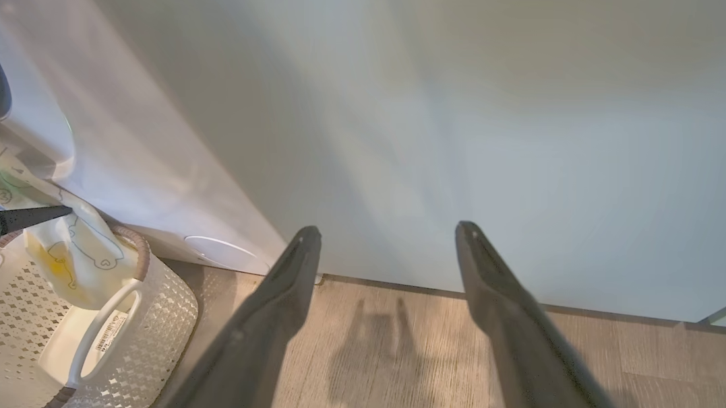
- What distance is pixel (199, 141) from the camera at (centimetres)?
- It's about 24.3 centimetres away.
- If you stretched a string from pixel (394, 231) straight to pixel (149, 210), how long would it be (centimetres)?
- I get 28.0 centimetres.
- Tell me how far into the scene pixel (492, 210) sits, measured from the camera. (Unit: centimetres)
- Depth: 22.4 centimetres.
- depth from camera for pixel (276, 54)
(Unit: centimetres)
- The depth is 16.1 centimetres.
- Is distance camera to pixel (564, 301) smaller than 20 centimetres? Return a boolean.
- false
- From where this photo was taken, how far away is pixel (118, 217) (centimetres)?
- Somewhere near 42.4 centimetres.
